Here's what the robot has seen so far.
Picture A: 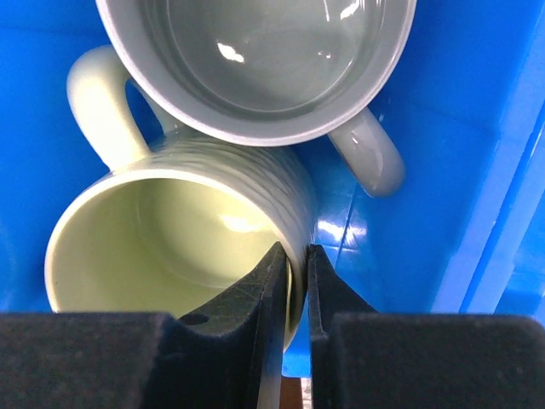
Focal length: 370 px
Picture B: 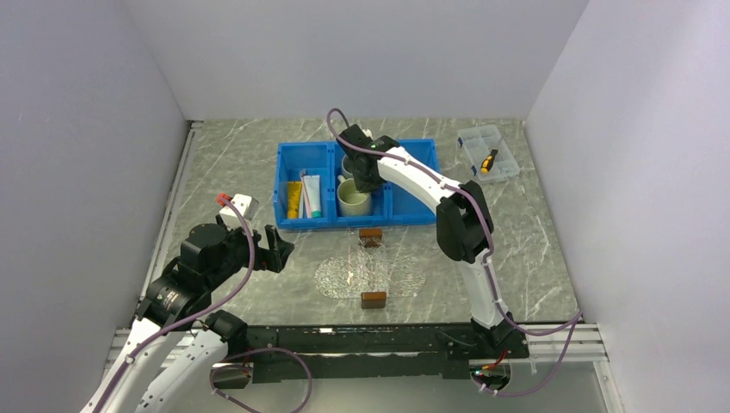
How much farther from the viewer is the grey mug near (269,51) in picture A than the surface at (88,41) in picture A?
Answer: 3.9 centimeters
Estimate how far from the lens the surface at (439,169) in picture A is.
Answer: 11.8 centimeters
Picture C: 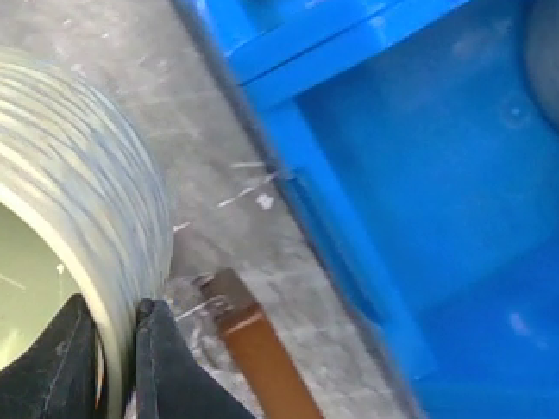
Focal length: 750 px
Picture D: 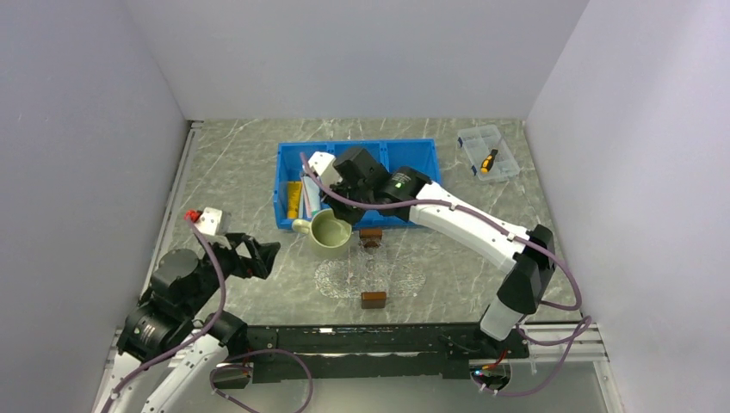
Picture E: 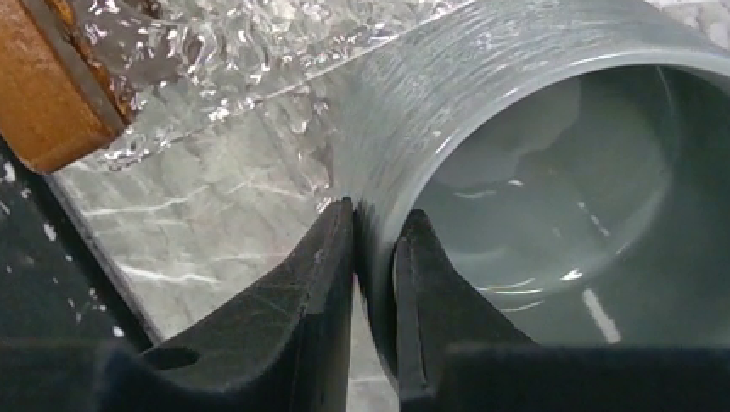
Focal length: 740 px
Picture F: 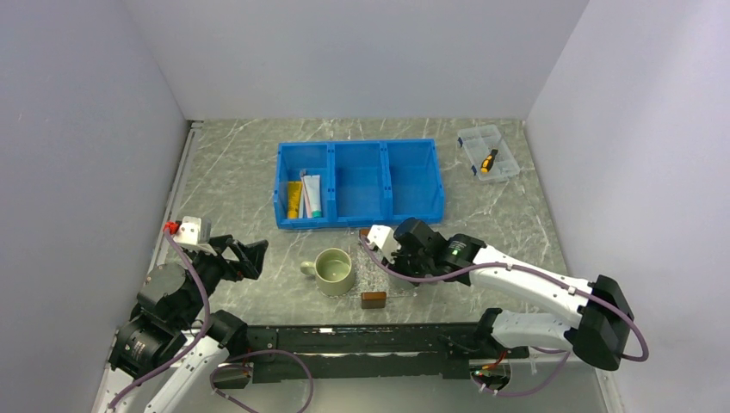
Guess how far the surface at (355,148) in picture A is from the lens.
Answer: 12.6 centimeters
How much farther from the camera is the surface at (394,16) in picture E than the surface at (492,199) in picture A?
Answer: 5.4 centimeters
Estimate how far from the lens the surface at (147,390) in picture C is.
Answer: 9.4 centimeters
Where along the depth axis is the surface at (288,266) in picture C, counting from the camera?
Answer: 36.2 centimeters
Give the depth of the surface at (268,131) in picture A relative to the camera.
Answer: 11.9 centimeters
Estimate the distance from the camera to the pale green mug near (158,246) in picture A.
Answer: 18.8 centimeters
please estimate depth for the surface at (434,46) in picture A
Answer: 13.6 centimeters
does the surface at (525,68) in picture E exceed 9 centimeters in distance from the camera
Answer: Yep
